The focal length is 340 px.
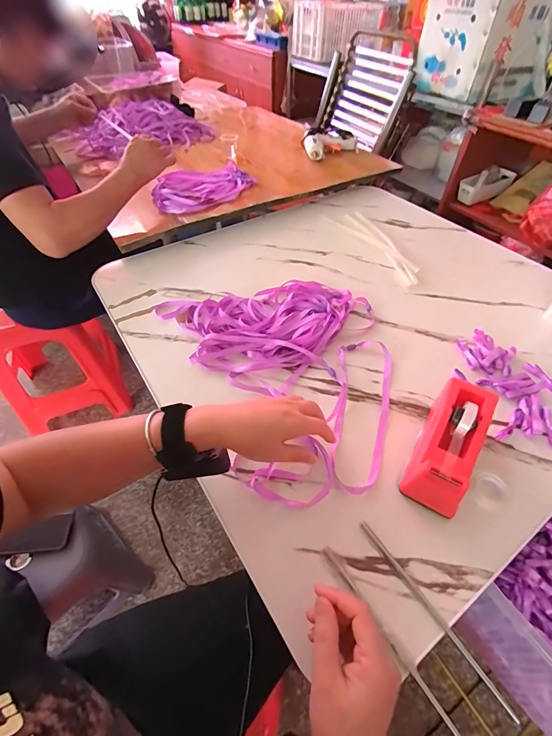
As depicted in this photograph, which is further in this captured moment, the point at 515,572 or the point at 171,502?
the point at 171,502

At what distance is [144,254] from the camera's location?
76.1 cm

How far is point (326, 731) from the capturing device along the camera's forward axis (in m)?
0.235

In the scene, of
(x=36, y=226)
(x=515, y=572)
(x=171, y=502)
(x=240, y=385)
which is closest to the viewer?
(x=240, y=385)

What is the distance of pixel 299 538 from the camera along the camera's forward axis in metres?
0.402

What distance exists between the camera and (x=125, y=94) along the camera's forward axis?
1279 millimetres

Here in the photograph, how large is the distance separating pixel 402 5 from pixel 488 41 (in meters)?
1.138

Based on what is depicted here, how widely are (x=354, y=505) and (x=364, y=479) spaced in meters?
0.035

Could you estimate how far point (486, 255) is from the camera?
74.7 centimetres

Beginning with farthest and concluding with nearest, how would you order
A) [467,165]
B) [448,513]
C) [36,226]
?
[467,165], [36,226], [448,513]

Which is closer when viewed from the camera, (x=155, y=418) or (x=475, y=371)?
(x=155, y=418)

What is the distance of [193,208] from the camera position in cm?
80.0

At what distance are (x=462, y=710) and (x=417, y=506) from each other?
2.674ft

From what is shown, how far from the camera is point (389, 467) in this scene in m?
0.417

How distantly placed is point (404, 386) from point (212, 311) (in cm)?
34.4

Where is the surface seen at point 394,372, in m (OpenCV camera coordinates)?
(0.183, 0.008, 0.521)

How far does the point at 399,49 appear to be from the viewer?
183.3 cm

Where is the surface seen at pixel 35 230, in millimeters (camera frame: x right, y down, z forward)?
(-477, -272, 669)

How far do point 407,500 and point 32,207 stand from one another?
2.621ft

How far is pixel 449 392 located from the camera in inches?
16.21

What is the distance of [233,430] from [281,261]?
0.512 meters

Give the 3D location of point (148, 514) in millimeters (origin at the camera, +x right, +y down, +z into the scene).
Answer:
(-406, 467, 1078)

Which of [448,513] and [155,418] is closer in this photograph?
[155,418]
